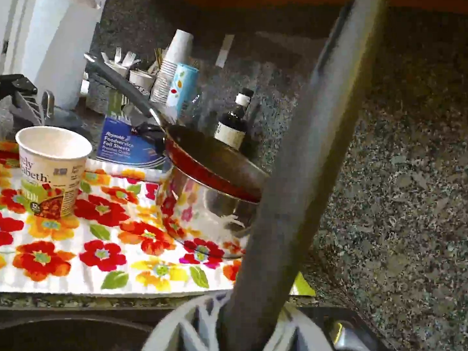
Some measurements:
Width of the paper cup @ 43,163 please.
7.1cm
